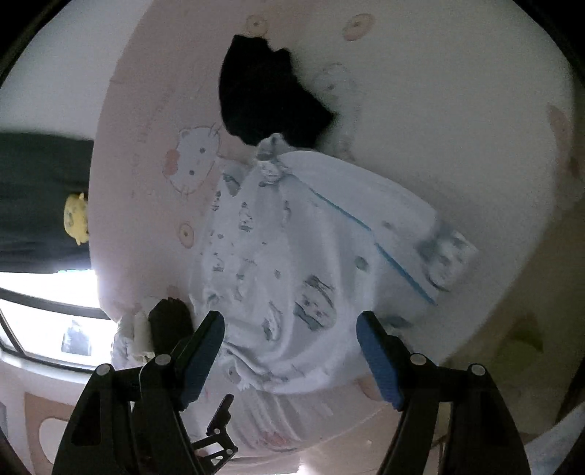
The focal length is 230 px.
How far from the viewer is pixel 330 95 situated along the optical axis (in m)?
0.22

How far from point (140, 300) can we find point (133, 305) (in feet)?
0.16

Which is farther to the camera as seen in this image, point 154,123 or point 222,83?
point 154,123

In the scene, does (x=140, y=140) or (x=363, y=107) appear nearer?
(x=363, y=107)

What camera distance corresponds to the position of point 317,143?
23.5 centimetres

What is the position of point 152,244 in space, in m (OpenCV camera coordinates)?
(-0.417, -0.013, 0.586)

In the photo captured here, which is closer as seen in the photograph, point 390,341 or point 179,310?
point 390,341

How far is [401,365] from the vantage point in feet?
0.23

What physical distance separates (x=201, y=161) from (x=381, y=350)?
1.911 ft

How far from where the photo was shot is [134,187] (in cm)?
50.9

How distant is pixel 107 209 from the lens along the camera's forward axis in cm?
50.4

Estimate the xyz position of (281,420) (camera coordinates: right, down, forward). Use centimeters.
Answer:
(-1.2, 22.3, 23.1)

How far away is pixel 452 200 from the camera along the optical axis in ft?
0.40

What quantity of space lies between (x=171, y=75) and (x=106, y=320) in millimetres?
923

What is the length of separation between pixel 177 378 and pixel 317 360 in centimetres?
12.6

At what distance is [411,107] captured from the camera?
14.2cm

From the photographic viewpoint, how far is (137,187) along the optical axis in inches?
20.19
